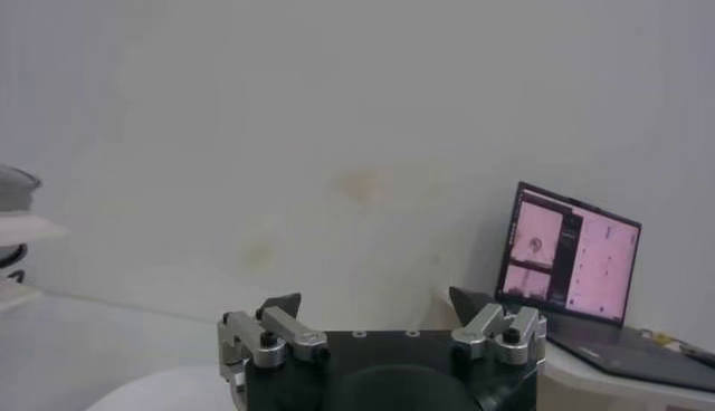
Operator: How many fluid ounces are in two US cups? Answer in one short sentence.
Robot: Two US cups hold 16 US fluid ounces.
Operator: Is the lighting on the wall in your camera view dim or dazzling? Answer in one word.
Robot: Dim
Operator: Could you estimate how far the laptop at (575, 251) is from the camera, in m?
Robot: approximately 0.792 metres
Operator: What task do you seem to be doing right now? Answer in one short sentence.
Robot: No clear task is under way, as my gripper is open and empty in front of a plain wall.
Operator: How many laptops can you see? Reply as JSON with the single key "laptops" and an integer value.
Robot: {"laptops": 1}
